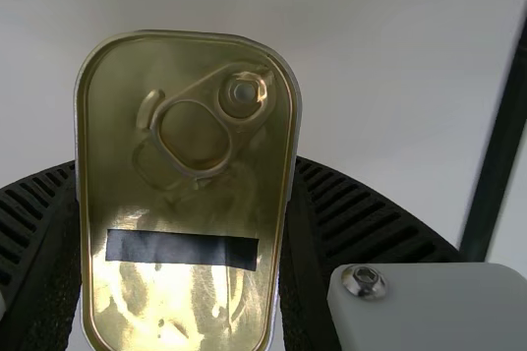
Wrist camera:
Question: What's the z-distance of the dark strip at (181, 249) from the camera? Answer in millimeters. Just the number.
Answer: 99

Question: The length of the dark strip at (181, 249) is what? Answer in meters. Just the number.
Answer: 0.039

